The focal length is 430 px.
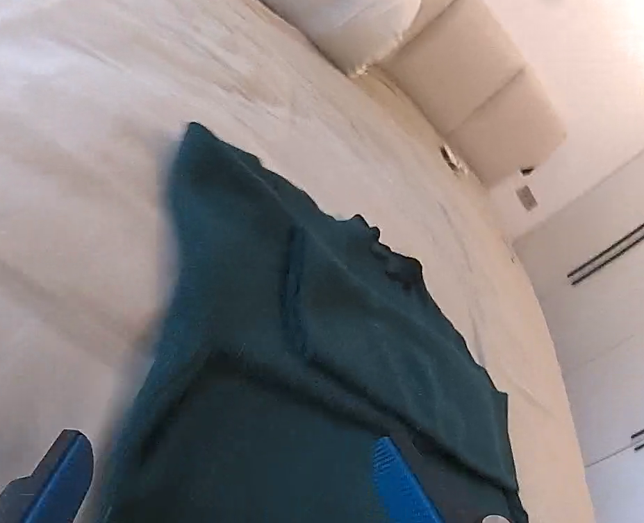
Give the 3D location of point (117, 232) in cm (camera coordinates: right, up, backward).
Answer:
(-10.3, 1.7, -20.2)

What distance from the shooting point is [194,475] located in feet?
0.495

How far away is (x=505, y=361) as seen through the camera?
67.0cm

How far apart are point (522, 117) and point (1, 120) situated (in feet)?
7.411

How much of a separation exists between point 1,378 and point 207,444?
8.9cm

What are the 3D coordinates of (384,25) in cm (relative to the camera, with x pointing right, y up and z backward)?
(18.1, 59.1, -95.7)

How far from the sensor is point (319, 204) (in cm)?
40.9

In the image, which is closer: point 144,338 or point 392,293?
point 144,338

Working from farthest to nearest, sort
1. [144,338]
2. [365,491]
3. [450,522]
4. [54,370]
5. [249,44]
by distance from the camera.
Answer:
[249,44] > [365,491] > [144,338] > [54,370] > [450,522]

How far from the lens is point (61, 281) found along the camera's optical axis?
161 mm

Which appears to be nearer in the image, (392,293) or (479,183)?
(392,293)

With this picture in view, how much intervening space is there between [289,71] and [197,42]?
0.736ft

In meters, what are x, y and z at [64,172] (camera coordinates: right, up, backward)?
(-0.132, 0.052, -0.194)

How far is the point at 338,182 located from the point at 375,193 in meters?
0.099

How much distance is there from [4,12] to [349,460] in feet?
1.316

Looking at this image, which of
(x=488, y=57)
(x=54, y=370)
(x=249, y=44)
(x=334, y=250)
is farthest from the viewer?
(x=488, y=57)

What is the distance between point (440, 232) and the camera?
753 mm

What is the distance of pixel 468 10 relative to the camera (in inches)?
61.63

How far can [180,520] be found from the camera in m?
0.136

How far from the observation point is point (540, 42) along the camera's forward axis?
179.5cm

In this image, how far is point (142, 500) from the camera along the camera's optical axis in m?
0.129

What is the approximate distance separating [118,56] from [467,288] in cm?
60.8

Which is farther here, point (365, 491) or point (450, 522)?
point (365, 491)
